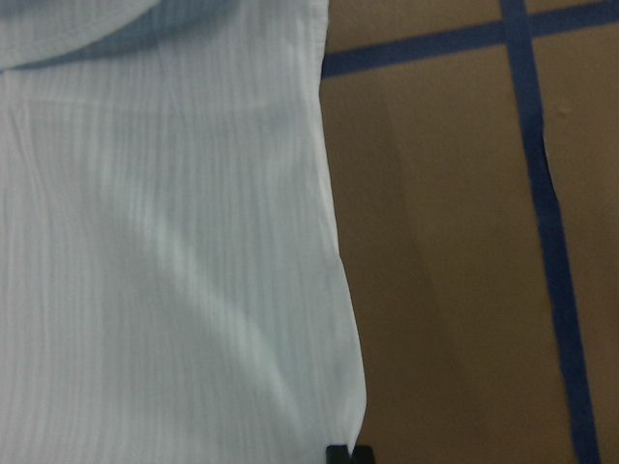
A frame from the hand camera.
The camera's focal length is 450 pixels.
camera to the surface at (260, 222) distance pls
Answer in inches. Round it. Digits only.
7

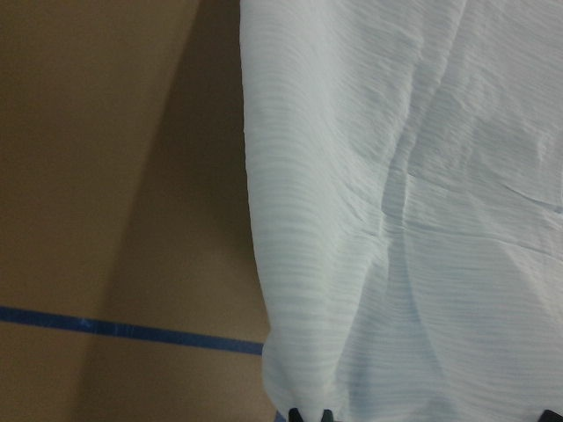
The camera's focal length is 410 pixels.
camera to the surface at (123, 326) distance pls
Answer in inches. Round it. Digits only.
11

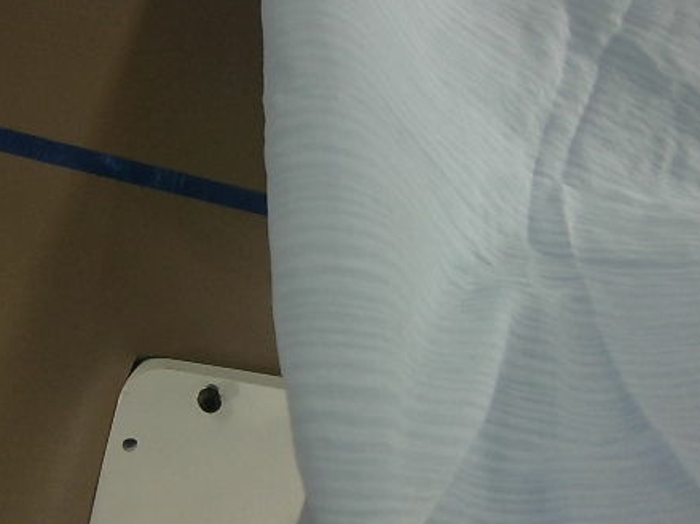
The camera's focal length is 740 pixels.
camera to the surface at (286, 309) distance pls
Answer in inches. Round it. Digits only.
7

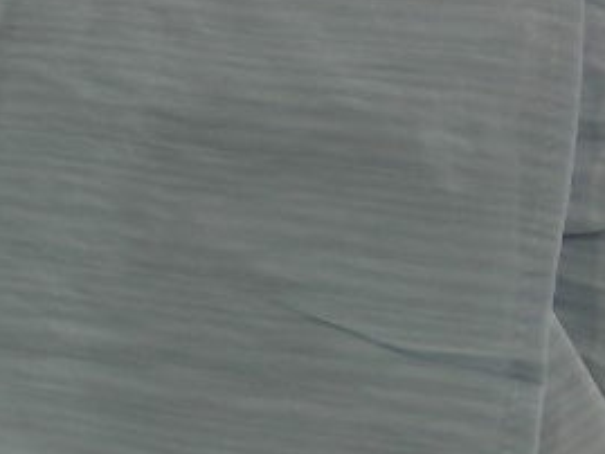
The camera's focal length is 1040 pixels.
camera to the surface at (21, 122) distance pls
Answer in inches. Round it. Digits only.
11

